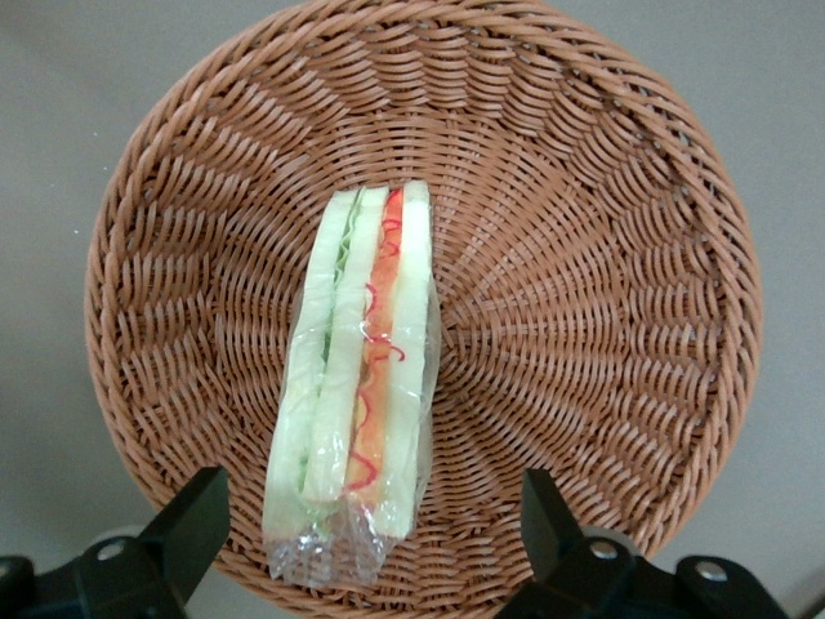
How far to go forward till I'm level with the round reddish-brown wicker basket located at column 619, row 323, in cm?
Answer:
9.6
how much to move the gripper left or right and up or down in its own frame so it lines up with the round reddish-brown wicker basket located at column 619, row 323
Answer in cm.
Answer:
11.6 right / 3.3 up
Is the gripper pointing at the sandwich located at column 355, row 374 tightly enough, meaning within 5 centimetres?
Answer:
yep
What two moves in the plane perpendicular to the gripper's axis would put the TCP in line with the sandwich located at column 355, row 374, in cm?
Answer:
0.8 left / 3.1 up
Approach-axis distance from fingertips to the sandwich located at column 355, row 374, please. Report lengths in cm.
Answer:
1.2
